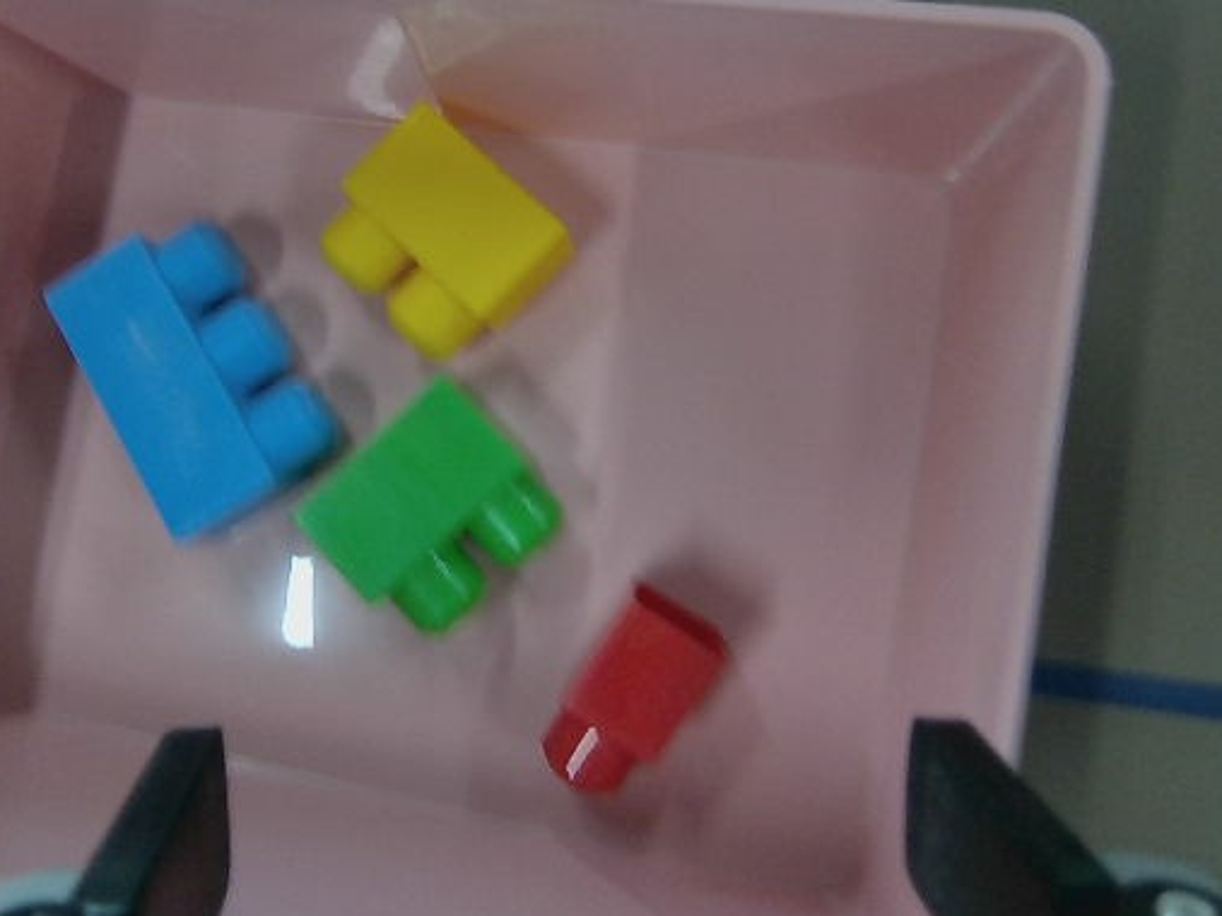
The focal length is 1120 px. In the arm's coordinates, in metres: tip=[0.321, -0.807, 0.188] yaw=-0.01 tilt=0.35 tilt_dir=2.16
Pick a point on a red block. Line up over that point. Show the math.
Red block: pixel (656, 666)
Where the gripper would land: (639, 645)
Gap right in the image: about 0.005 m
Gap up in the image: about -0.005 m
Image right, in the arm's axes = (cos(yaw), sin(yaw)) = (cos(-0.01), sin(-0.01)) = (1.000, -0.010)
Image up, in the arm's axes = (-sin(yaw), cos(yaw)) = (0.010, 1.000)
Move = gap right * image right + gap up * image up = 0.005 * (1.000, -0.010) + (-0.005) * (0.010, 1.000) = (0.005, -0.005) m
Goal = tip + move = (0.321, -0.807) + (0.005, -0.005) = (0.326, -0.812) m
Distance to move = sqrt(0.005^2 + (-0.005)^2) = 0.007 m
Lined up before moving (within 0.02 m)? 0.007 < 0.02, so yes
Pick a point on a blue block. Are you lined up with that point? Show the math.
Blue block: pixel (186, 360)
Where the gripper would land: (639, 645)
Gap right in the image: about -0.132 m
Gap up in the image: about 0.087 m
Image right, in the arm's axes = (cos(yaw), sin(yaw)) = (cos(-0.01), sin(-0.01)) = (1.000, -0.010)
Image up, in the arm's axes = (-sin(yaw), cos(yaw)) = (0.010, 1.000)
Move = gap right * image right + gap up * image up = -0.132 * (1.000, -0.010) + 0.087 * (0.010, 1.000) = (-0.131, 0.088) m
Goal = tip + move = (0.321, -0.807) + (-0.131, 0.088) = (0.190, -0.719) m
Distance to move = sqrt((-0.131)^2 + 0.088^2) = 0.158 m
Lined up (within 0.02 m)? 0.158 >= 0.02, so no
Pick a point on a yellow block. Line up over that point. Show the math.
Yellow block: pixel (437, 215)
Where the gripper would land: (639, 645)
Gap right in the image: about -0.053 m
Gap up in the image: about 0.126 m
Image right, in the arm's axes = (cos(yaw), sin(yaw)) = (cos(-0.01), sin(-0.01)) = (1.000, -0.010)
Image up, in the arm's axes = (-sin(yaw), cos(yaw)) = (0.010, 1.000)
Move = gap right * image right + gap up * image up = -0.053 * (1.000, -0.010) + 0.126 * (0.010, 1.000) = (-0.052, 0.127) m
Goal = tip + move = (0.321, -0.807) + (-0.052, 0.127) = (0.269, -0.680) m
Distance to move = sqrt((-0.052)^2 + 0.127^2) = 0.137 m
Lined up before moving (within 0.02 m)? 0.137 >= 0.02, so no
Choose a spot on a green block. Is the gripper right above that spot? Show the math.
Green block: pixel (442, 478)
Where the gripper would land: (639, 645)
Gap right in the image: about -0.053 m
Gap up in the image: about 0.048 m
Image right, in the arm's axes = (cos(yaw), sin(yaw)) = (cos(-0.01), sin(-0.01)) = (1.000, -0.010)
Image up, in the arm's axes = (-sin(yaw), cos(yaw)) = (0.010, 1.000)
Move = gap right * image right + gap up * image up = -0.053 * (1.000, -0.010) + 0.048 * (0.010, 1.000) = (-0.053, 0.049) m
Goal = tip + move = (0.321, -0.807) + (-0.053, 0.049) = (0.268, -0.758) m
Distance to move = sqrt((-0.053)^2 + 0.049^2) = 0.072 m
Lined up (within 0.02 m)? 0.072 >= 0.02, so no
